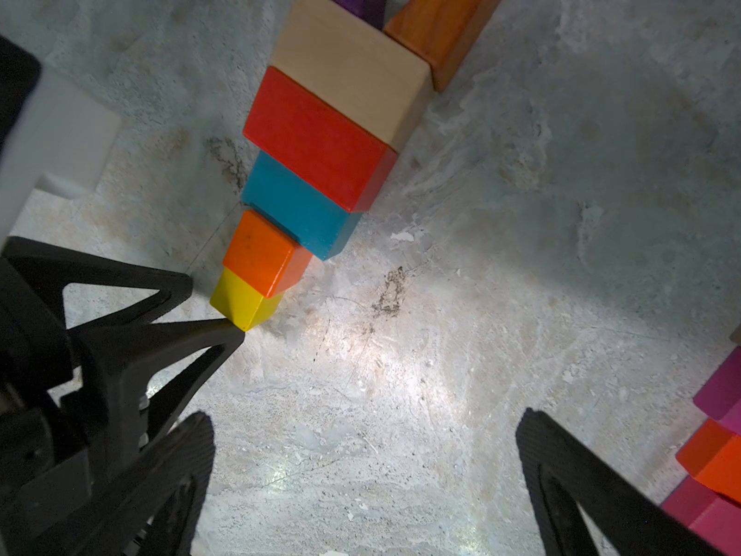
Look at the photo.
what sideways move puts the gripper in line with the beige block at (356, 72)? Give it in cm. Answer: 0.3 left
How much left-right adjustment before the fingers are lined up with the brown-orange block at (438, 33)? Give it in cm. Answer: 2.7 right
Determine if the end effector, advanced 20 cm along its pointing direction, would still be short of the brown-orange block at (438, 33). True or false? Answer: false
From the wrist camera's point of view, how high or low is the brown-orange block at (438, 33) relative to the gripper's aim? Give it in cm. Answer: 11.1 up
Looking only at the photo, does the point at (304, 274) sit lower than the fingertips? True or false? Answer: false
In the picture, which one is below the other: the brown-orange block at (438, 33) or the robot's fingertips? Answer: the robot's fingertips
